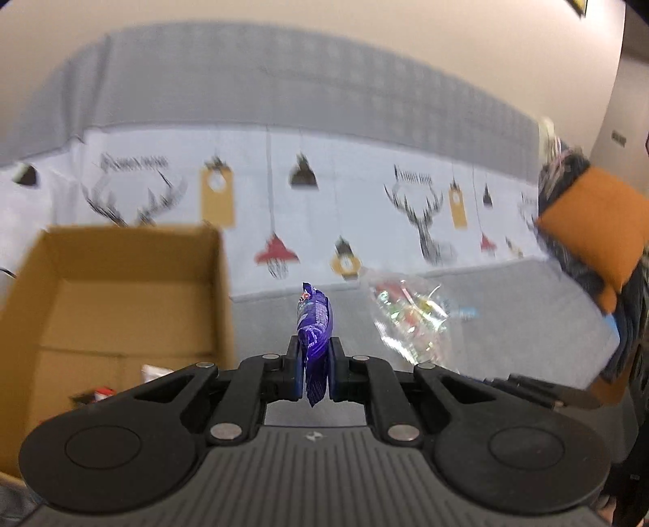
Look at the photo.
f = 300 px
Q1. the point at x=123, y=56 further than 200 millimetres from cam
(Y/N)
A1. Y

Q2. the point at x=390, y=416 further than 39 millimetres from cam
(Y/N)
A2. Y

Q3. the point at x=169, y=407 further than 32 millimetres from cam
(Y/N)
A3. Y

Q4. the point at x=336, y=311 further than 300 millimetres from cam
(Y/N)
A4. Y

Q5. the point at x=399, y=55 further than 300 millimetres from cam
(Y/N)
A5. Y

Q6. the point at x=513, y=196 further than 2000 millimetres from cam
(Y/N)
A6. N

